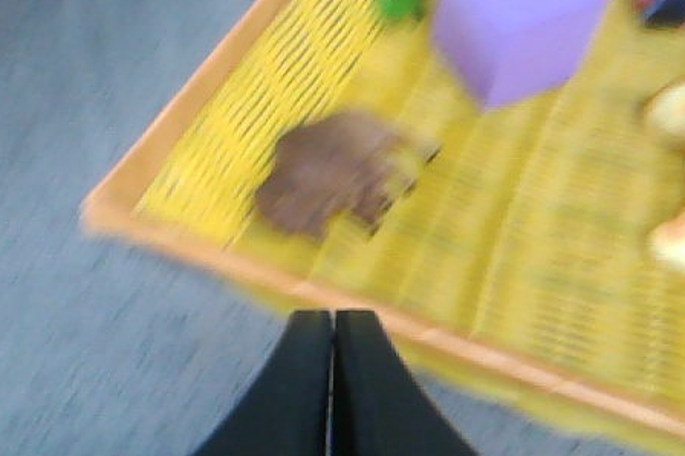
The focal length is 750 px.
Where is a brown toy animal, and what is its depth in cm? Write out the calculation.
Position in the image: (335, 167)
Edge pixels: (276, 147), (391, 206)
Span in the image = √((391 − 276)² + (206 − 147)²) = 129 px
Physical span ≈ 5.8 cm
Distance from the camera = focal length × physical span / span in the image = 750 × 5.8 / 129 = 33.7 cm
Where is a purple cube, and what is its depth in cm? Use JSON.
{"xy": [523, 2], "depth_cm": 37.2}
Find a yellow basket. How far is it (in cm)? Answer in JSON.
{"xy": [512, 285], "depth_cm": 32.5}
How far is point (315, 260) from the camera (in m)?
0.33
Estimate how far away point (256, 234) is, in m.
0.33
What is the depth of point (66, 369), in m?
0.30
